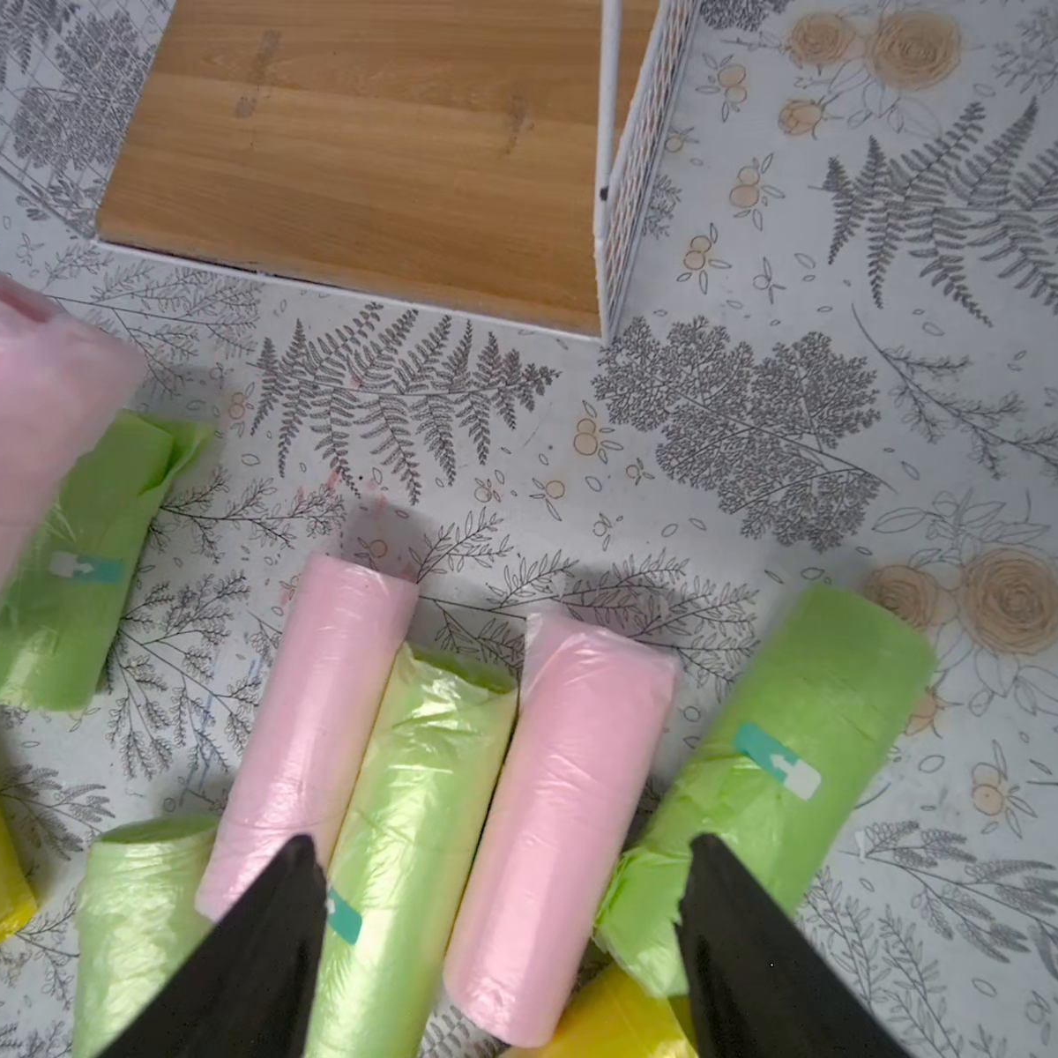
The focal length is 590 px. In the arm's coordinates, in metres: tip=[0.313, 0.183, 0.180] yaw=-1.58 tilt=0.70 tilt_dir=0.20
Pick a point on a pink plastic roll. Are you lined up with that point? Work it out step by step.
Pink plastic roll: pixel (595, 681)
Where the gripper would land, going straight down: (564, 757)
Error right in the image ≈ 0.012 m
Error up in the image ≈ 0.026 m
Image right, in the arm's axes = (cos(yaw), sin(yaw)) = (cos(-1.58), sin(-1.58)) = (-0.009, -1.000)
Image up, in the arm's axes = (-sin(yaw), cos(yaw)) = (1.000, -0.009)
Move = error right * image right + error up * image up = 0.012 * (-0.009, -1.000) + 0.026 * (1.000, -0.009) = (0.026, -0.012) m
Target = tip + move = (0.313, 0.183) + (0.026, -0.012) = (0.339, 0.171) m
Length of the move = sqrt(0.026^2 + (-0.012)^2) = 0.029 m
Lined up (within 0.02 m)? 0.029 >= 0.02, so no
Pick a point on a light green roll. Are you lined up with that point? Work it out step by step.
Light green roll: pixel (143, 927)
Where the gripper would land, going straight down: (564, 757)
Error right in the image ≈ -0.166 m
Error up in the image ≈ -0.065 m
Image right, in the arm's axes = (cos(yaw), sin(yaw)) = (cos(-1.58), sin(-1.58)) = (-0.009, -1.000)
Image up, in the arm's axes = (-sin(yaw), cos(yaw)) = (1.000, -0.009)
Move = error right * image right + error up * image up = -0.166 * (-0.009, -1.000) + (-0.065) * (1.000, -0.009) = (-0.064, 0.167) m
Target = tip + move = (0.313, 0.183) + (-0.064, 0.167) = (0.249, 0.350) m
Length of the move = sqrt((-0.064)^2 + 0.167^2) = 0.179 m
Lined up (within 0.02 m)? 0.179 >= 0.02, so no
